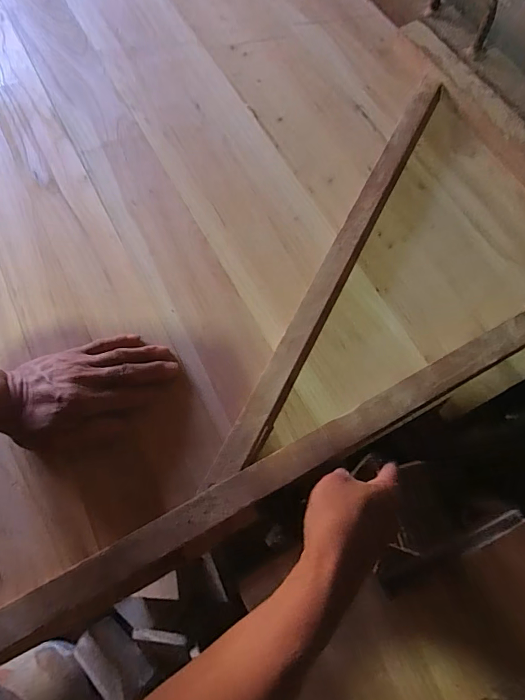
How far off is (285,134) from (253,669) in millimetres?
600

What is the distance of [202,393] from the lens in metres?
0.445

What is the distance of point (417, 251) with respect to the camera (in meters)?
0.500

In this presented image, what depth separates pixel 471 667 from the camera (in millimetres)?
360

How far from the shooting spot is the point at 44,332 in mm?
464

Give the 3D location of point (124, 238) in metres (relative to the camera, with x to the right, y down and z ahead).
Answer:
(-0.175, -0.142, 0.511)

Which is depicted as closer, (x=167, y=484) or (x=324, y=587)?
(x=324, y=587)

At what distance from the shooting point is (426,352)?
1.502 ft

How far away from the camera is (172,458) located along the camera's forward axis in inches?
17.34

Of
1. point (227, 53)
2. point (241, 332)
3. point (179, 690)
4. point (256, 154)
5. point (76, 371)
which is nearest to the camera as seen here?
point (179, 690)

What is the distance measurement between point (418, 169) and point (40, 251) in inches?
19.73

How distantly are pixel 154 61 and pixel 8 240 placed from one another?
1.217ft

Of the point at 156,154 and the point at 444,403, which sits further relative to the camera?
the point at 156,154

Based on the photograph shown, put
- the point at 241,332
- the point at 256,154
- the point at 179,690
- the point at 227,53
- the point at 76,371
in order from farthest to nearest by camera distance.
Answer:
the point at 227,53 > the point at 256,154 > the point at 241,332 > the point at 76,371 > the point at 179,690

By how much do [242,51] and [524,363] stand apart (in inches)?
24.02

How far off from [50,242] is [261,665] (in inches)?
19.40

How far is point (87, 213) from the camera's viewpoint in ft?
1.713

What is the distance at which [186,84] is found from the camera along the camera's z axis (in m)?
0.607

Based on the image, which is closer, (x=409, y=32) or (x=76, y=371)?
(x=76, y=371)

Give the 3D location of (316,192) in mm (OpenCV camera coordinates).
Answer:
(72, -209, 534)

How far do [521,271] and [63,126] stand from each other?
637mm

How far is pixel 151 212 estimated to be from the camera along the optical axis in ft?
1.708

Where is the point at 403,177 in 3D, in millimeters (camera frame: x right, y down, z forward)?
(188, -229, 534)
